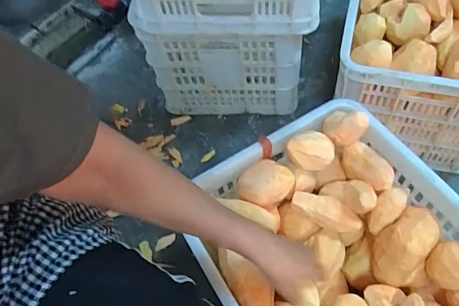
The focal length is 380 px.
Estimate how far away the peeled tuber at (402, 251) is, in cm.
59.7
